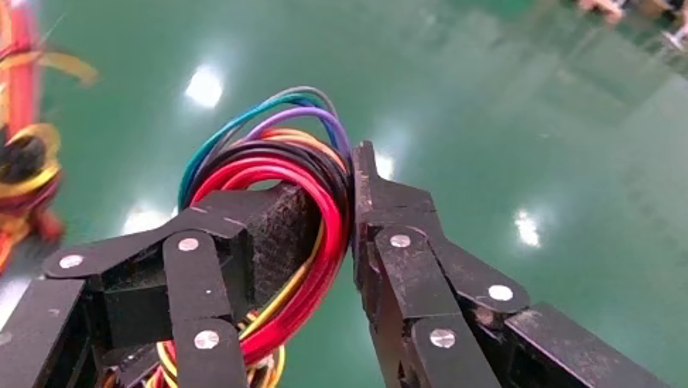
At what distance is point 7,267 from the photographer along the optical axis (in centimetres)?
27.6

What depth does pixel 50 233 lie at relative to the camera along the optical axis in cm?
28.6

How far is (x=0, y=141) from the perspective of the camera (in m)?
0.23

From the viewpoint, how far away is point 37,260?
28.7 centimetres

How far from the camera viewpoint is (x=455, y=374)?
0.09 meters
